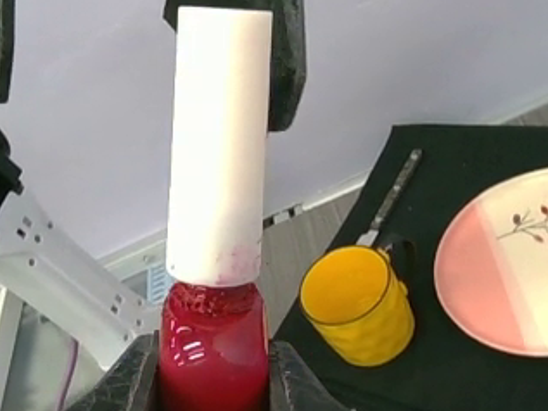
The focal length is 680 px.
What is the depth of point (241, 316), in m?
0.115
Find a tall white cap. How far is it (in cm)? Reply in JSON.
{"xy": [223, 45], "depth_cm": 9.9}
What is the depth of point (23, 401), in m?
0.885
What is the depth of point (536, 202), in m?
0.654
